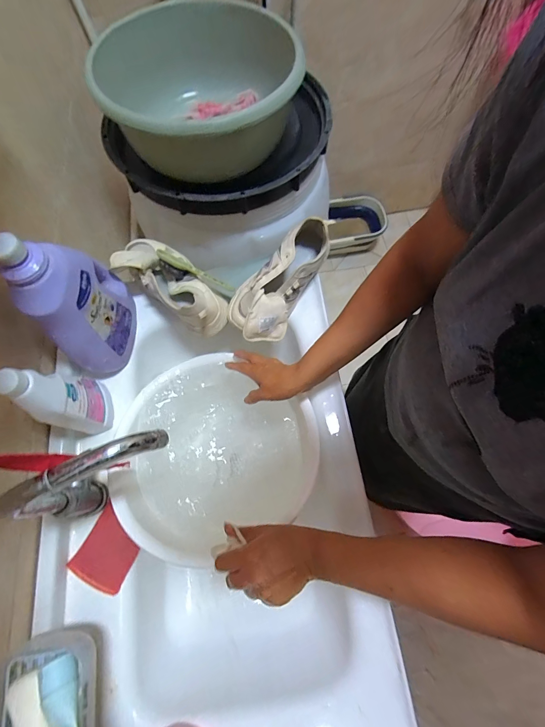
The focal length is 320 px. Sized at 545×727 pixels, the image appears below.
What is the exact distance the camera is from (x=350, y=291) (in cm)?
162.8

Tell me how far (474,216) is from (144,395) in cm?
54.5

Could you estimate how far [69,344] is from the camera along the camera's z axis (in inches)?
19.00

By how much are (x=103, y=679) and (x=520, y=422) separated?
615mm

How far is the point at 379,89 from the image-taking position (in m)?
1.220

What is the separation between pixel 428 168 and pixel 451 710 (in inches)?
76.10

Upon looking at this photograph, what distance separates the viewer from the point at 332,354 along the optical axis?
452 millimetres

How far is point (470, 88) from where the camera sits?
1.318m

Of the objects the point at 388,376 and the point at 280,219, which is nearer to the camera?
the point at 388,376

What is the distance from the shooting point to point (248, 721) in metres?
0.433

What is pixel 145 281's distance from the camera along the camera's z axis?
0.574 metres

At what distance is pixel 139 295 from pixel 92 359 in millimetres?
177

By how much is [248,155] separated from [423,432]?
63.8cm

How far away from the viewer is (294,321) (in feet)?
2.109

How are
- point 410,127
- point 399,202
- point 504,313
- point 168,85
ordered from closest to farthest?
1. point 504,313
2. point 168,85
3. point 410,127
4. point 399,202

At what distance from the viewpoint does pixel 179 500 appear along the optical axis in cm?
53.8

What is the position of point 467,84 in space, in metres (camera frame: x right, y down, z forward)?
(0.798, -1.138, 1.302)

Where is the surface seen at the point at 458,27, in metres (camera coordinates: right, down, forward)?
(0.645, -1.166, 1.108)

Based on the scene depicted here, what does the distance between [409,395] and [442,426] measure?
5.9 centimetres

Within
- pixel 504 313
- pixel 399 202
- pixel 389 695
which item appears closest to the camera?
pixel 504 313

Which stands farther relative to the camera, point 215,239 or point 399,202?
point 399,202

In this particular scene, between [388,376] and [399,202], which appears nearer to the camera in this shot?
[388,376]

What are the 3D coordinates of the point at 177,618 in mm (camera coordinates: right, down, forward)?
(-168, 448, 562)
